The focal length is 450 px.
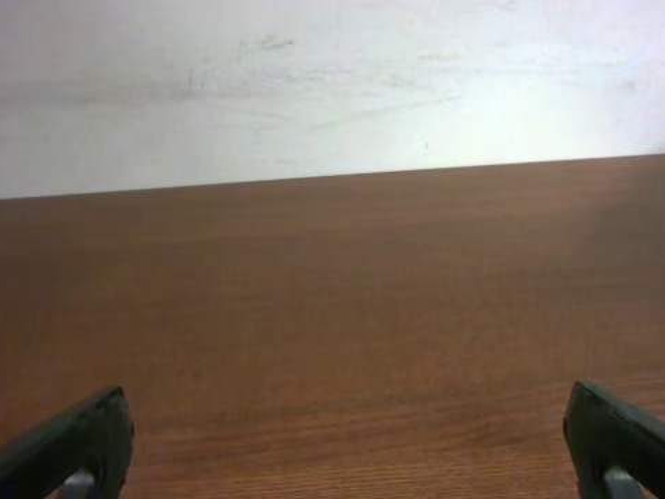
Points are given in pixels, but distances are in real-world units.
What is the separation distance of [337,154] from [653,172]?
1.375 feet

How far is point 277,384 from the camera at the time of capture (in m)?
0.32

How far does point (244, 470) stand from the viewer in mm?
266

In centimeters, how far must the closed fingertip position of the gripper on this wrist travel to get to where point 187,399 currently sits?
25.3

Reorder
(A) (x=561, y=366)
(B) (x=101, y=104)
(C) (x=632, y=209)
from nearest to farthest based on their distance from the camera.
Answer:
(A) (x=561, y=366), (C) (x=632, y=209), (B) (x=101, y=104)

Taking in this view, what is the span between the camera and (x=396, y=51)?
54.2 centimetres

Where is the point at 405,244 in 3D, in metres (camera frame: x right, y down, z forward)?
(0.076, -0.005, 0.464)

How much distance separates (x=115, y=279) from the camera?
45.2 cm

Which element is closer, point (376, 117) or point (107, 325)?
point (107, 325)

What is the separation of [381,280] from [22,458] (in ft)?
1.18

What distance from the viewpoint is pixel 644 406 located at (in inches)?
10.91

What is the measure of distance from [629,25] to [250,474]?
63.7cm

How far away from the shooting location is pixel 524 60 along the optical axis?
1.803ft

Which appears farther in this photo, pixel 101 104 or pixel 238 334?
pixel 101 104

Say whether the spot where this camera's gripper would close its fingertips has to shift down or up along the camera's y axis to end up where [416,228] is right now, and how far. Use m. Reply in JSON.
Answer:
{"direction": "up", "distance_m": 0.058}

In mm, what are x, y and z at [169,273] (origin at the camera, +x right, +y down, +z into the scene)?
(-160, 24, 452)

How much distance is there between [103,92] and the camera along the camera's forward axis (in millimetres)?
563

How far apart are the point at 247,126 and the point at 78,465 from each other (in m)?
0.55

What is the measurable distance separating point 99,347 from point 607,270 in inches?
17.56

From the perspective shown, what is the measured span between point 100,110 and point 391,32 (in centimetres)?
37.3

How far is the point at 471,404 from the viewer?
0.29 metres

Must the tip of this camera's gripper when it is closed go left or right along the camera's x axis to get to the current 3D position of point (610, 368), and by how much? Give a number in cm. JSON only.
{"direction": "right", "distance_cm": 19.3}

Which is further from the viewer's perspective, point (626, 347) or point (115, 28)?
point (115, 28)

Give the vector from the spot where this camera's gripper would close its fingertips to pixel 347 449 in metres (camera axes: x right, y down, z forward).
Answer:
(0.006, 0.087, 0.176)

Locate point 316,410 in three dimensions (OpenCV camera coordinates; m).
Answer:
(-0.010, 0.107, 0.299)

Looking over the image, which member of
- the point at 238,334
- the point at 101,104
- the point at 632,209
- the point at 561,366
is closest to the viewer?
the point at 561,366

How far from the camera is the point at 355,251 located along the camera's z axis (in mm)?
461
